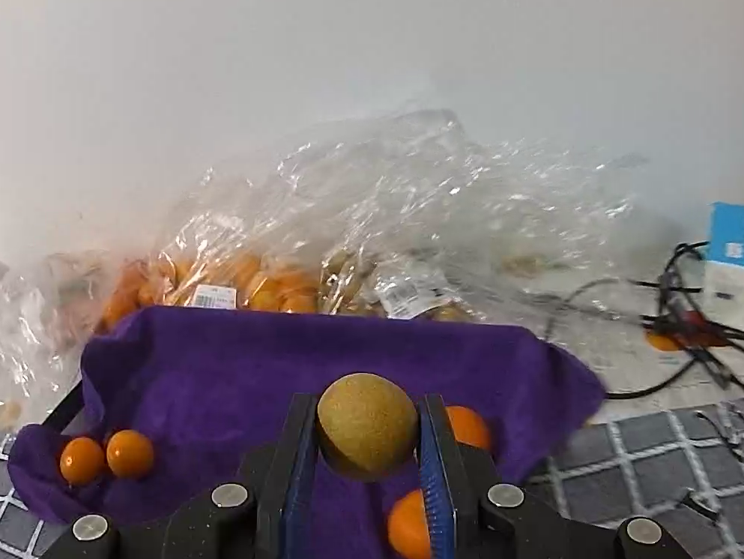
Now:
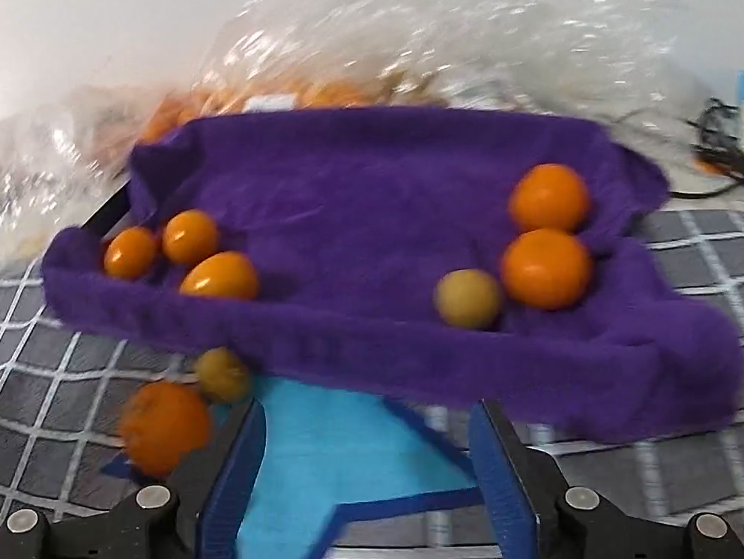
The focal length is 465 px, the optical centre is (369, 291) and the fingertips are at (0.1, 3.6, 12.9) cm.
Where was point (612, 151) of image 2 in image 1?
[535, 371]
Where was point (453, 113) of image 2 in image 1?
[379, 323]
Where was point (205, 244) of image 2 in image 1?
[142, 462]
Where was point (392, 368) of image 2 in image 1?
out of view
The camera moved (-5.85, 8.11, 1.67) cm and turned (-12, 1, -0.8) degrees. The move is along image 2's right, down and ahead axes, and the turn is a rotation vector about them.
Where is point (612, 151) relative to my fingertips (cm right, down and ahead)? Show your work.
In image 1: (535, 371)
Lens distortion: too large to triangulate
Depth ≈ 25.6 cm
Right of the camera ≈ 15.5 cm
Down from the camera ≈ -8.9 cm
From the fingertips = (right, down, depth) − fingertips = (15.5, -8.9, 25.6) − (0.1, 3.6, 12.9) = (15.4, -12.5, 12.7) cm
Is that point where the fingertips would close? no
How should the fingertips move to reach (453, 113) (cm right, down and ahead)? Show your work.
In image 1: (379, 323)
Lens distortion: too large to triangulate
Depth ≈ 31.1 cm
Right of the camera ≈ 6.1 cm
Down from the camera ≈ -12.7 cm
From the fingertips = (right, down, depth) − fingertips = (6.1, -12.7, 31.1) − (0.1, 3.6, 12.9) = (6.0, -16.3, 18.2) cm
Is that point where the fingertips would close? no
